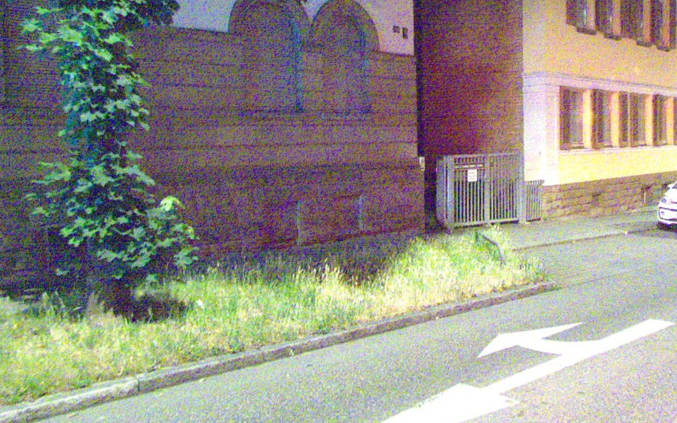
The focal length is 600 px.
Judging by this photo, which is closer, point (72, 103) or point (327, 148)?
point (72, 103)

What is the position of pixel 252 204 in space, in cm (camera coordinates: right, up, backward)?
(-129, 10, -900)

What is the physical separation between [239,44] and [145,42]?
1.48 meters

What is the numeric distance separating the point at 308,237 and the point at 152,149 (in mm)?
2994

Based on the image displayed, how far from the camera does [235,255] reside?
878 centimetres

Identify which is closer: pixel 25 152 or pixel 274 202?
pixel 25 152

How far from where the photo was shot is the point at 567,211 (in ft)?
50.5

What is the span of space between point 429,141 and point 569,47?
14.5ft

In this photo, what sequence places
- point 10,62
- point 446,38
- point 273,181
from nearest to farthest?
point 10,62 → point 273,181 → point 446,38

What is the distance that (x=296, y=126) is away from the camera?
9.51 m

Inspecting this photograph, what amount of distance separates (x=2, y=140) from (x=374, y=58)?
6.19 meters

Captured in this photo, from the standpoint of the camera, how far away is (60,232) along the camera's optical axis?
473 centimetres

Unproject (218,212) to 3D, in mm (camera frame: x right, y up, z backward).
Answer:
(-1732, 0, -8594)

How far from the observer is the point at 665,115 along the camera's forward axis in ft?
62.5

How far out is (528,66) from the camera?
48.8 feet

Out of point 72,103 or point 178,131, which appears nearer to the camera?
point 72,103

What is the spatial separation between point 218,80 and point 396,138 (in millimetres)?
3854

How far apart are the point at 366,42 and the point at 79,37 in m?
6.74

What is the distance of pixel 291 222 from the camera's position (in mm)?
9690

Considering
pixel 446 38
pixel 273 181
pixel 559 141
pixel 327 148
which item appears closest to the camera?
pixel 273 181

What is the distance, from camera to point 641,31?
1875cm

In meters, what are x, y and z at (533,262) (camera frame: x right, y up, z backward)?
(2.59, -0.64, -8.11)

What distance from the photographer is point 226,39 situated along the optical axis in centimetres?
854
